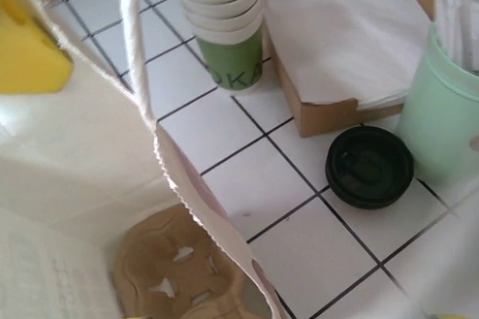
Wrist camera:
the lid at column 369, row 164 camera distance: 41.4cm
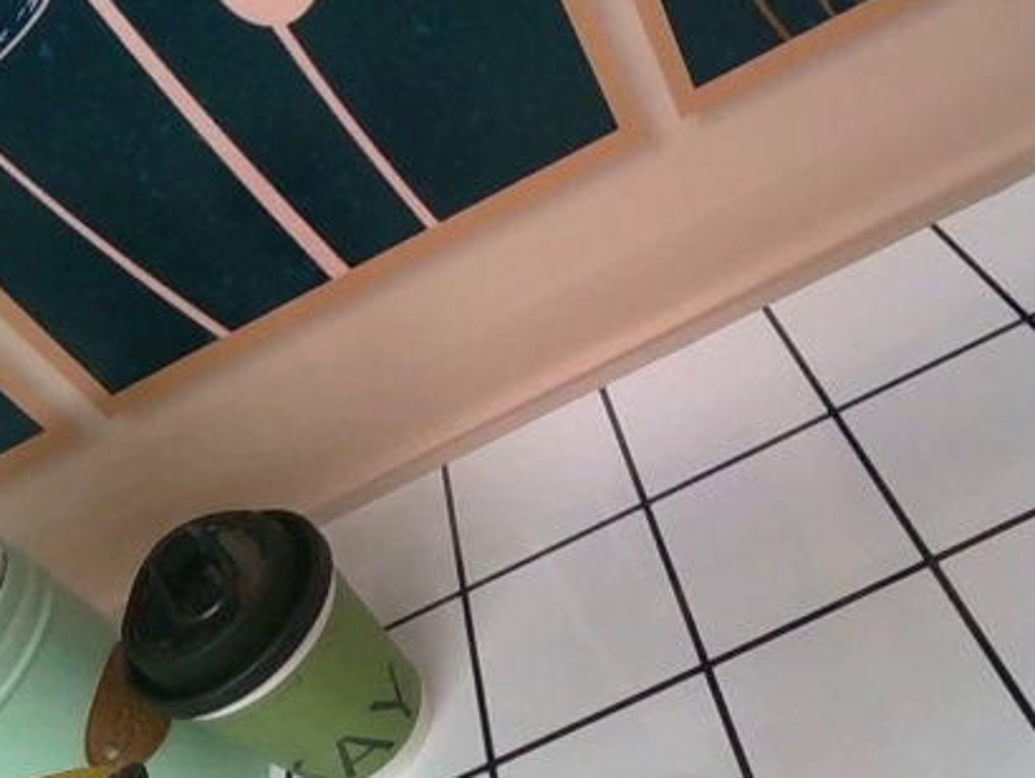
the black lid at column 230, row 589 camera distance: 36.6cm
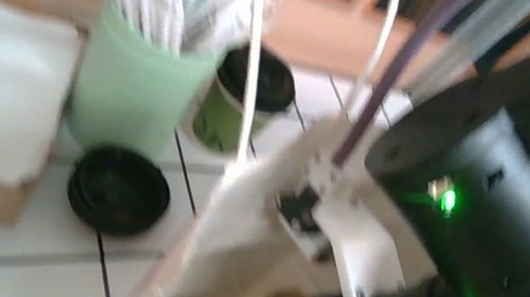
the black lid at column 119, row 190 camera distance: 44.1cm
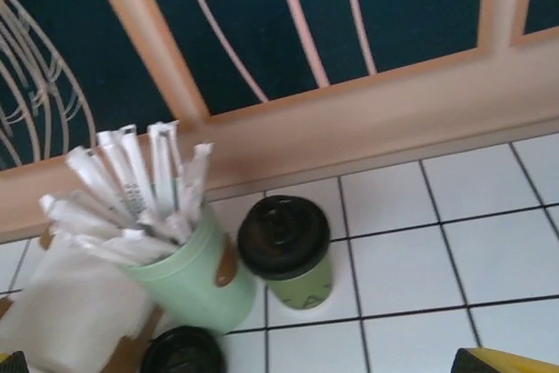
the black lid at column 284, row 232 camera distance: 39.0cm
